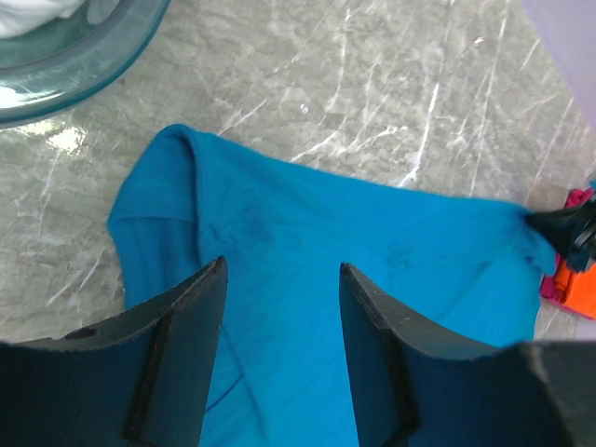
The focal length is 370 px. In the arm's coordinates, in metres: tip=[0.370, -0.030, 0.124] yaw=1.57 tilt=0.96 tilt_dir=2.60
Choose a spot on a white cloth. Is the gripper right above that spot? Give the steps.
White cloth: pixel (21, 16)
Where the gripper would land: (190, 238)
Gap right in the picture: about -0.081 m
Gap up in the picture: about 0.108 m
Picture right, in the arm's axes = (cos(yaw), sin(yaw)) = (cos(1.57), sin(1.57)) = (0.001, 1.000)
Picture up, in the arm's axes = (-sin(yaw), cos(yaw)) = (-1.000, 0.001)
Move = gap right * picture right + gap up * picture up = -0.081 * (0.001, 1.000) + 0.108 * (-1.000, 0.001) = (-0.108, -0.081) m
New position = tip + move = (0.370, -0.030) + (-0.108, -0.081) = (0.262, -0.111) m
Length of the move = sqrt((-0.108)^2 + (-0.081)^2) = 0.135 m
Lined up (within 0.02 m)? 0.135 >= 0.02, so no
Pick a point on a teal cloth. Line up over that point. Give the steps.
Teal cloth: pixel (201, 197)
Where the gripper would land: (190, 238)
Gap right in the picture: about 0.007 m
Gap up in the picture: about 0.026 m
Picture right, in the arm's axes = (cos(yaw), sin(yaw)) = (cos(1.57), sin(1.57)) = (0.001, 1.000)
Picture up, in the arm's axes = (-sin(yaw), cos(yaw)) = (-1.000, 0.001)
Move = gap right * picture right + gap up * picture up = 0.007 * (0.001, 1.000) + 0.026 * (-1.000, 0.001) = (-0.026, 0.007) m
New position = tip + move = (0.370, -0.030) + (-0.026, 0.007) = (0.344, -0.023) m
Length of the move = sqrt((-0.026)^2 + 0.007^2) = 0.027 m
Lined up already (within 0.02 m)? 0.027 >= 0.02, so no
